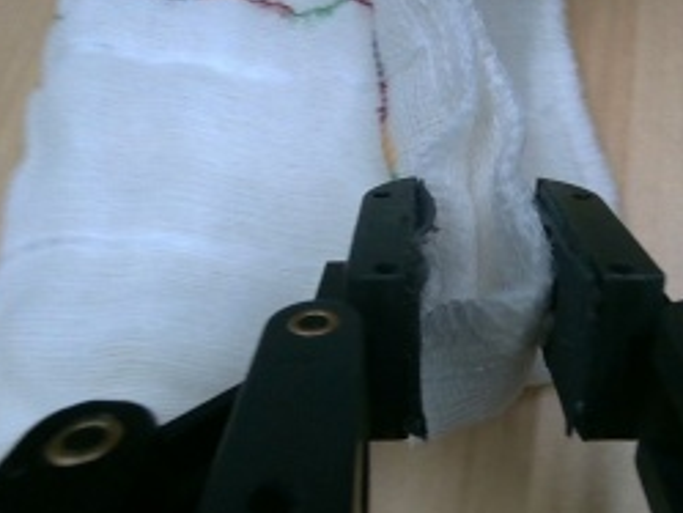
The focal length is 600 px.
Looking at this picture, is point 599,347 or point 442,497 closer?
point 599,347

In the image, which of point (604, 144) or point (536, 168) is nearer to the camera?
point (536, 168)

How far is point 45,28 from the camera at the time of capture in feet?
0.66

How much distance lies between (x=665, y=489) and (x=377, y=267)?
0.04 meters

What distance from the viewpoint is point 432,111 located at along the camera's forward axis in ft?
0.33

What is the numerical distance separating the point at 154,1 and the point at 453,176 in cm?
9.2

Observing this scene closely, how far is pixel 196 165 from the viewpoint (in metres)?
0.12

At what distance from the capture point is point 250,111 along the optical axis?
0.13 meters

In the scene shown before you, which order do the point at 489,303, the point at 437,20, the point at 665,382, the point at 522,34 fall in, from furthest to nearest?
the point at 522,34 → the point at 437,20 → the point at 489,303 → the point at 665,382

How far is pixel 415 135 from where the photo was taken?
0.10 meters

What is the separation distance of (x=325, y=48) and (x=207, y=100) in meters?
0.03

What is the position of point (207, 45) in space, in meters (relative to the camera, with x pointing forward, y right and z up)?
(0.138, -0.029, 0.047)

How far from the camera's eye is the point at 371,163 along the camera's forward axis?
0.12 metres

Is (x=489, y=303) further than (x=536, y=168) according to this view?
No

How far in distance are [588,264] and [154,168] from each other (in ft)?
0.27

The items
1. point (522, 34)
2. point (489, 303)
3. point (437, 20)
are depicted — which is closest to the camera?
point (489, 303)

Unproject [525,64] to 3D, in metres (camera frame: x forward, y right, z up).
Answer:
(0.127, 0.041, 0.043)

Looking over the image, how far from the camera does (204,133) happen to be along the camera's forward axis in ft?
0.41

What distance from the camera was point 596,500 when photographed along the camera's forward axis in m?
0.11

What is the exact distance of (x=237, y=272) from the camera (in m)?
0.11

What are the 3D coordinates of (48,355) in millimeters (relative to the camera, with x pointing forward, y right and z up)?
(114, -51, -17)

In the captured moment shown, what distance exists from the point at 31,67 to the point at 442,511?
0.17 m

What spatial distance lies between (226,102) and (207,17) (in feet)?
0.09
